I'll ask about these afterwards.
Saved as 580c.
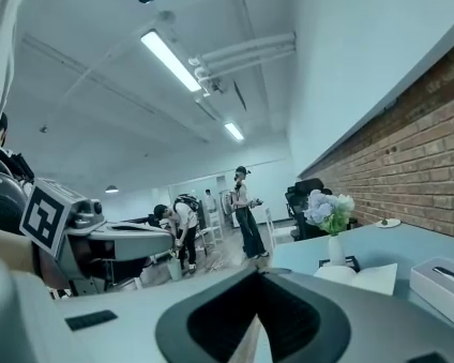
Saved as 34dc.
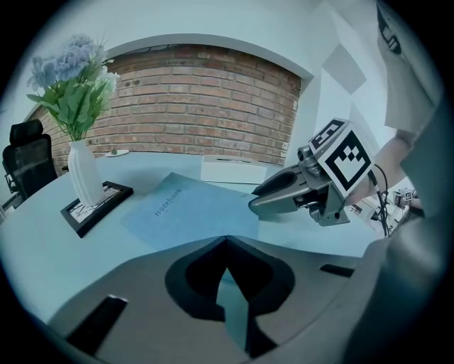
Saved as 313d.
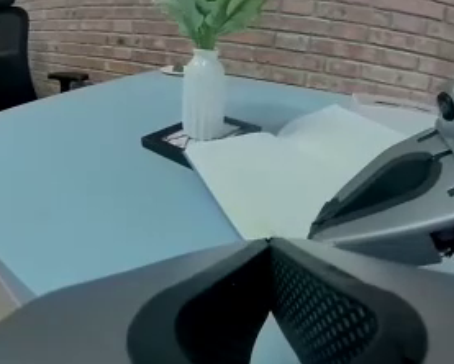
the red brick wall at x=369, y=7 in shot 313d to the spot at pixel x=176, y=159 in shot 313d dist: 0.72 meters
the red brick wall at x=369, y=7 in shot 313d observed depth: 0.53 meters
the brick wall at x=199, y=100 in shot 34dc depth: 0.50 meters
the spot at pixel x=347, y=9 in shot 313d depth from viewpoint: 0.56 meters
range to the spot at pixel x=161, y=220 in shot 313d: 0.23 meters
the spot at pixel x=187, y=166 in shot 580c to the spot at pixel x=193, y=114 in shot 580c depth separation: 1.60 meters
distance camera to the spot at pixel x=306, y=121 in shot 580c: 1.94 meters
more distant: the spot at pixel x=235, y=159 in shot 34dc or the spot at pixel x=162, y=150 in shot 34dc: the spot at pixel x=162, y=150 in shot 34dc
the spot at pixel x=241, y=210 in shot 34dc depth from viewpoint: 0.18 meters
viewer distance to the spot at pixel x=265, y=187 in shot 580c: 4.55 meters
